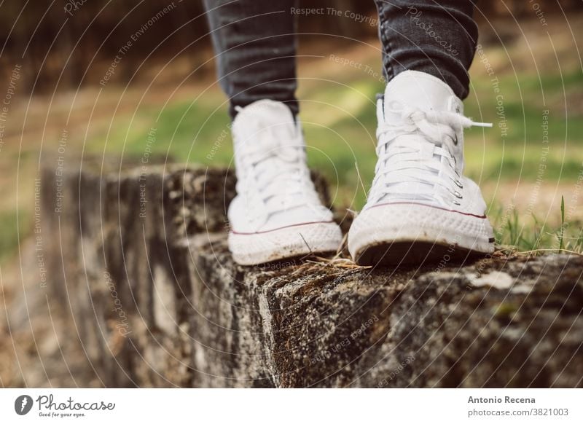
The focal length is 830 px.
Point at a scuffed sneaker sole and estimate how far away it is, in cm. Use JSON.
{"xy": [417, 235], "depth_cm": 57.6}
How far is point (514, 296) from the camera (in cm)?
52.3
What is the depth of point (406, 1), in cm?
63.1
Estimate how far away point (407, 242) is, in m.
0.58
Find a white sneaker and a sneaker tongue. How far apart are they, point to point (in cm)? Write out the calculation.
White sneaker: at (420, 180), depth ≈ 61.0 cm
Sneaker tongue: at (417, 95), depth ≈ 62.9 cm
Difference in the image plane ≈ 6.6 cm
Depth difference = 62.9 - 61.0 = 1.9 cm
Straight-line distance = √(difference in the image plane² + depth difference²) = √(6.6² + 1.9²) = 6.9 cm
